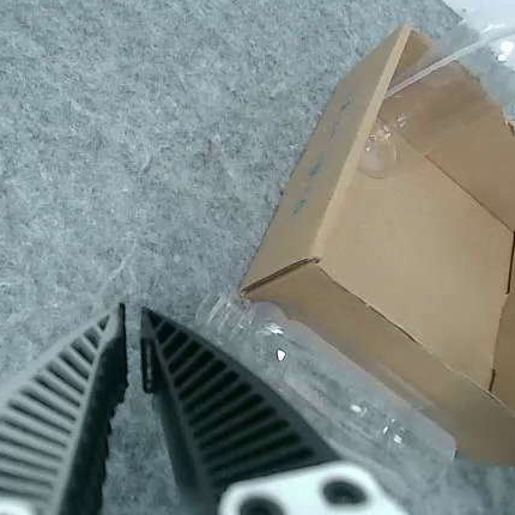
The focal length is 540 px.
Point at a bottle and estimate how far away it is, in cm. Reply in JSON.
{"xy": [502, 46], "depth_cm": 25.8}
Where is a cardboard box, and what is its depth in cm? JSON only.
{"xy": [434, 271], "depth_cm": 31.8}
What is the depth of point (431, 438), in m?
0.241
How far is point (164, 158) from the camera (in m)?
0.242
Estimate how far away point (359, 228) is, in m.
0.307
